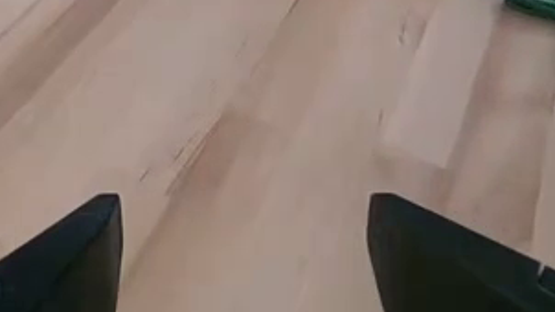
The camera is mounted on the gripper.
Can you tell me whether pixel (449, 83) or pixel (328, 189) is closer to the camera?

pixel (328, 189)

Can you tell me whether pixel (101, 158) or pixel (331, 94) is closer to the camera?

pixel (101, 158)

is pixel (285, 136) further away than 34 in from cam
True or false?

false

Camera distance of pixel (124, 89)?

14.5 in

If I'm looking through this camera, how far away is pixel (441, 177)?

14.4 in

